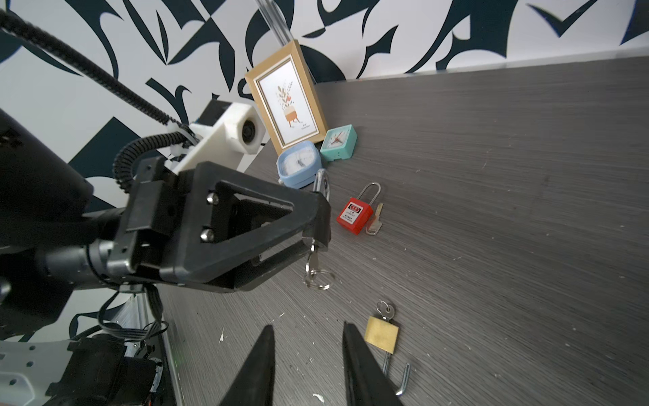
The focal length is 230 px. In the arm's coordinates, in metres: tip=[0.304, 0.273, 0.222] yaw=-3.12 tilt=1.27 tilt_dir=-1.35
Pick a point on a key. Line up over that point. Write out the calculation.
Key: pixel (375, 224)
Going straight down, the gripper lands at: (418, 388)
Offset right in the picture ≈ -0.003 m
Offset up in the picture ≈ 0.185 m
Picture right, in the arm's axes = (cos(yaw), sin(yaw)) = (cos(-3.12), sin(-3.12)) = (-1.000, -0.022)
Picture up, in the arm's axes = (-sin(yaw), cos(yaw)) = (0.022, -1.000)
Move = offset right · picture right + offset up · picture up = -0.003 · (-1.000, -0.022) + 0.185 · (0.022, -1.000) = (0.007, -0.185) m
New position = tip + move = (0.304, 0.273) + (0.007, -0.185) = (0.311, 0.088) m
Distance to move = √(0.007² + (-0.185)²) = 0.185 m
Already lined up (within 0.02 m)? 0.185 ≥ 0.02, so no
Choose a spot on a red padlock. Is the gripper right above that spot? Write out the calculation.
Red padlock: pixel (357, 212)
Going straight down, the gripper lands at: (418, 388)
Offset right in the picture ≈ -0.022 m
Offset up in the picture ≈ 0.203 m
Picture right, in the arm's axes = (cos(yaw), sin(yaw)) = (cos(-3.12), sin(-3.12)) = (-1.000, -0.022)
Picture up, in the arm's axes = (-sin(yaw), cos(yaw)) = (0.022, -1.000)
Move = offset right · picture right + offset up · picture up = -0.022 · (-1.000, -0.022) + 0.203 · (0.022, -1.000) = (0.026, -0.203) m
New position = tip + move = (0.304, 0.273) + (0.026, -0.203) = (0.330, 0.070) m
Distance to move = √(0.026² + (-0.203)²) = 0.205 m
Lined up (within 0.02 m)? 0.205 ≥ 0.02, so no
